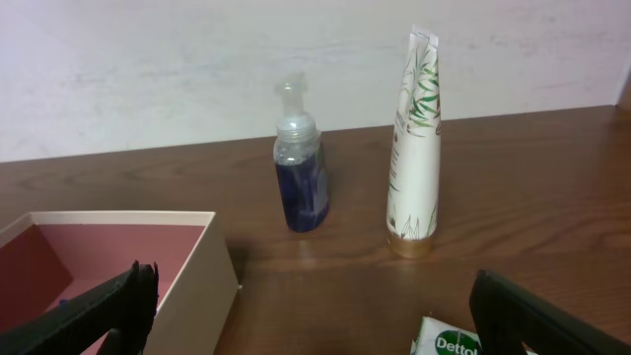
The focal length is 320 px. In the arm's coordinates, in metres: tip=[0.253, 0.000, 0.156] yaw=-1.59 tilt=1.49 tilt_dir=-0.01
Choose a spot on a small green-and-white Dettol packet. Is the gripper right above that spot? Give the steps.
Small green-and-white Dettol packet: pixel (444, 339)
Spot straight below the gripper: below the image
Gap right in the image ≈ 0.070 m
Gap up in the image ≈ 0.069 m
Image right, in the arm's axes = (cos(yaw), sin(yaw)) = (cos(-1.59), sin(-1.59)) = (-0.019, -1.000)
Image up, in the arm's axes = (-sin(yaw), cos(yaw)) = (1.000, -0.019)
Move = gap right × image right + gap up × image up = 0.070 × (-0.019, -1.000) + 0.069 × (1.000, -0.019) = (0.068, -0.071) m
New position = tip + move = (0.253, 0.000) + (0.068, -0.071) = (0.321, -0.071) m
Length of the move = √(0.068² + (-0.071)²) = 0.098 m
Lined up (within 0.02 m)? 0.098 ≥ 0.02, so no
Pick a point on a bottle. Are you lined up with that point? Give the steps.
Bottle: pixel (299, 153)
Spot straight below the gripper: below the image
Gap right in the image ≈ -0.024 m
Gap up in the image ≈ 0.231 m
Image right, in the arm's axes = (cos(yaw), sin(yaw)) = (cos(-1.59), sin(-1.59)) = (-0.019, -1.000)
Image up, in the arm's axes = (-sin(yaw), cos(yaw)) = (1.000, -0.019)
Move = gap right × image right + gap up × image up = -0.024 × (-0.019, -1.000) + 0.231 × (1.000, -0.019) = (0.231, 0.020) m
New position = tip + move = (0.253, 0.000) + (0.231, 0.020) = (0.484, 0.020) m
Length of the move = √(0.231² + 0.020²) = 0.232 m
Lined up (within 0.02 m)? 0.232 ≥ 0.02, so no
